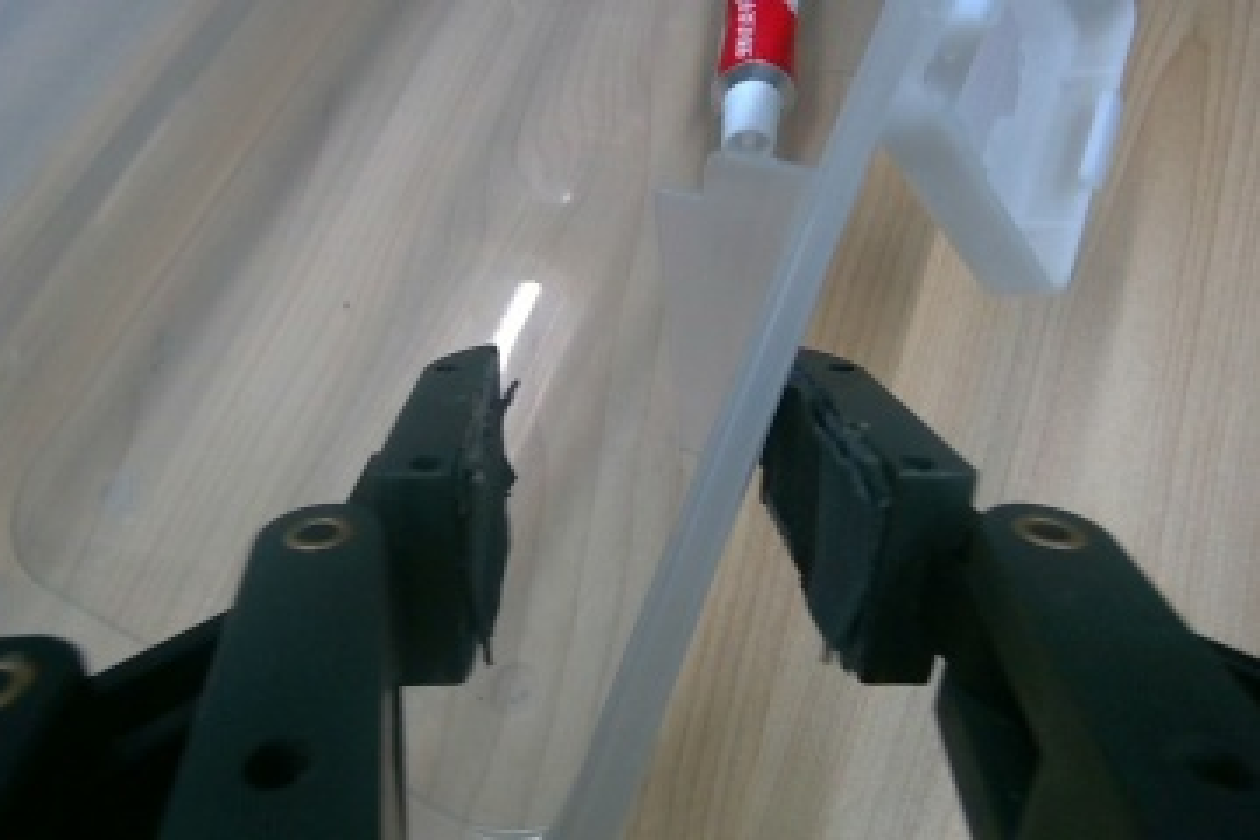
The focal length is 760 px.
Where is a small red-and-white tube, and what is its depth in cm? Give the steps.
Location: (754, 85)
Endpoints: (719, 74), (793, 77)
Span in the image = √((793 − 719)² + (77 − 74)²) = 74 px
True span ≈ 1.9 cm
Depth = focal length × true span ÷ span in the image = 760 × 1.9 ÷ 74 = 19.5 cm
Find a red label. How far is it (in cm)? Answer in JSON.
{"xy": [757, 40], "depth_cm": 19.4}
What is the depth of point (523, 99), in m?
0.23
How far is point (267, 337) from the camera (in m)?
0.21
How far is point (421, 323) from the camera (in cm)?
20.1
